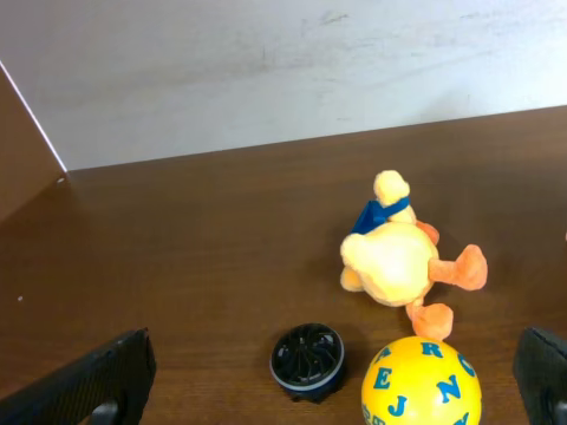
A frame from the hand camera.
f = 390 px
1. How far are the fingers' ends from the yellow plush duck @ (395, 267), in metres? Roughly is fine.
0.19
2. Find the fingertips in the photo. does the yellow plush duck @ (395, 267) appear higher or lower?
higher
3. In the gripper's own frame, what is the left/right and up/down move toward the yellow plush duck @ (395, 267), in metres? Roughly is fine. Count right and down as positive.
[0.04, 0.09]
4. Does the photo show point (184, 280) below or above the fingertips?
above
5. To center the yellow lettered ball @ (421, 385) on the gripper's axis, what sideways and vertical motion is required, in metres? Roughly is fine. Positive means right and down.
[0.05, 0.10]
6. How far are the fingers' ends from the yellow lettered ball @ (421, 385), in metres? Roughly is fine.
0.13
